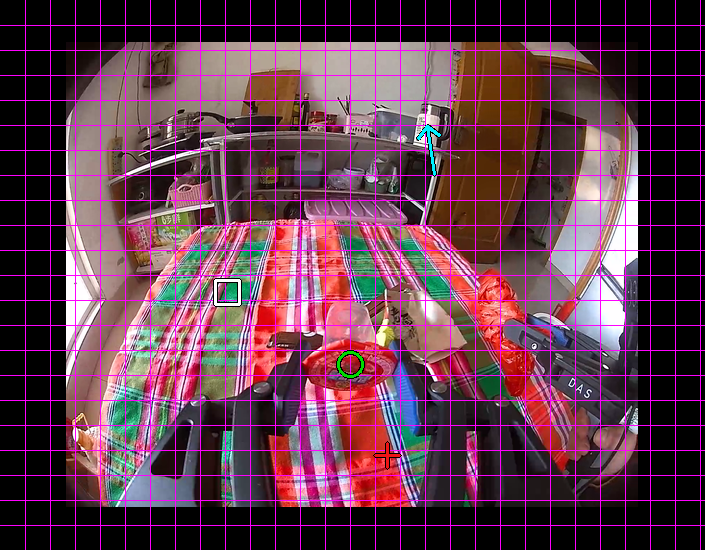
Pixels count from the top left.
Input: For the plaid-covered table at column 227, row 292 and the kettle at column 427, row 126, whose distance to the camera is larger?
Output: The more distant is the kettle.
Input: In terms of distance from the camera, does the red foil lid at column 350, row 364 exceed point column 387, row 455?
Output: no
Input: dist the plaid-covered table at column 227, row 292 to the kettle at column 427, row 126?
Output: Best guess: 1.034 meters.
